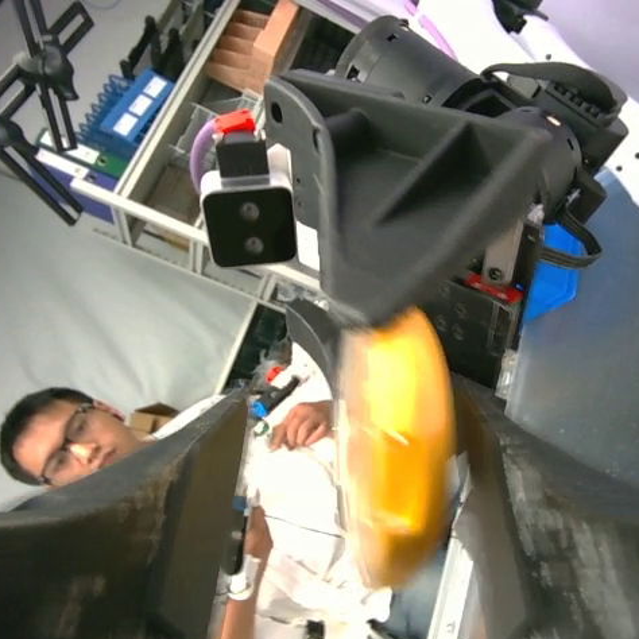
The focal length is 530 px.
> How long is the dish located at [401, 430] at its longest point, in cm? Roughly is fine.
5 centimetres
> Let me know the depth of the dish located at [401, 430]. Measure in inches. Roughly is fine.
4 inches
